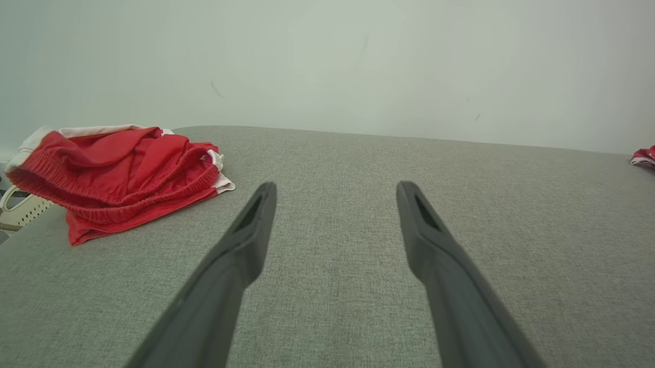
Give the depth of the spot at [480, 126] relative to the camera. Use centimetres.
It's roughly 63 cm from the lens.
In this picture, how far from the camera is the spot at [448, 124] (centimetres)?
Estimated at 63 cm.
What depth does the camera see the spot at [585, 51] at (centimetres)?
55 cm or so.
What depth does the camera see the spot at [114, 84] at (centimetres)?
Approximately 62 cm.
